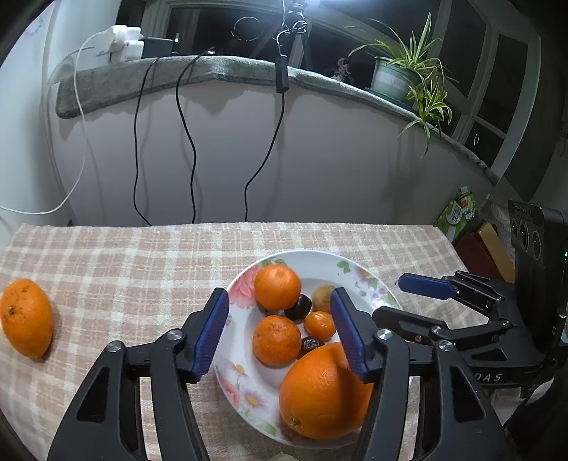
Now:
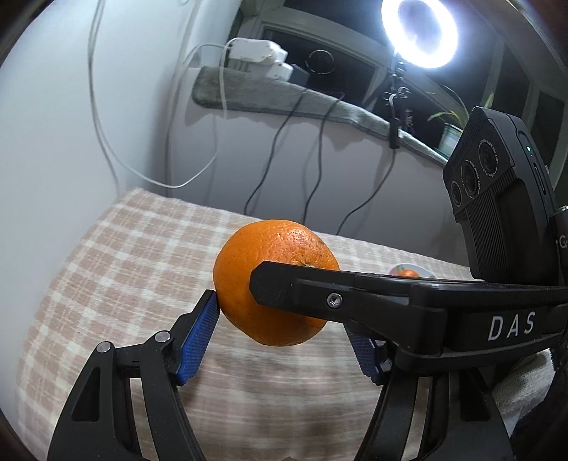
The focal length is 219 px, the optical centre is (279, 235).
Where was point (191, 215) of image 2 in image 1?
[50, 241]
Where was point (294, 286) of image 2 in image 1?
moved
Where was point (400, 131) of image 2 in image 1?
[292, 69]
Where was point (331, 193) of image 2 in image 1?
[222, 165]
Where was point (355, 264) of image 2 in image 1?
[214, 261]
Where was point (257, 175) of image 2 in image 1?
[136, 168]
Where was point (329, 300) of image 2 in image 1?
moved
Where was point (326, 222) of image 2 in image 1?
[229, 200]
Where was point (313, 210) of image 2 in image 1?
[209, 190]
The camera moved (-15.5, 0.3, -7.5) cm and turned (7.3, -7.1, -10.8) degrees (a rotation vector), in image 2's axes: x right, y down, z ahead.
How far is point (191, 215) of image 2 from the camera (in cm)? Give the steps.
In image 1: (50, 241)
Lens distortion: too large to triangulate
Depth: about 27.2 cm
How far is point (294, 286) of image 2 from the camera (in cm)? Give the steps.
In image 1: it moved, so can't triangulate
Depth: about 7.4 cm
